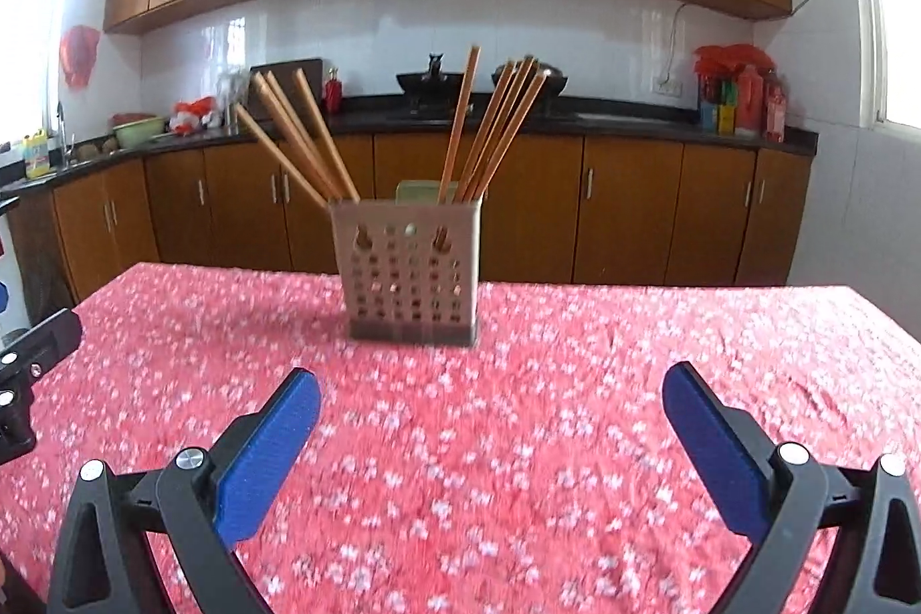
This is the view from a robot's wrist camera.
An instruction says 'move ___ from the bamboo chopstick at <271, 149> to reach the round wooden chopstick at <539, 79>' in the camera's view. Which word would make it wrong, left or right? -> left
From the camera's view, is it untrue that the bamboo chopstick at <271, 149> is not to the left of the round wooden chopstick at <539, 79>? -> yes
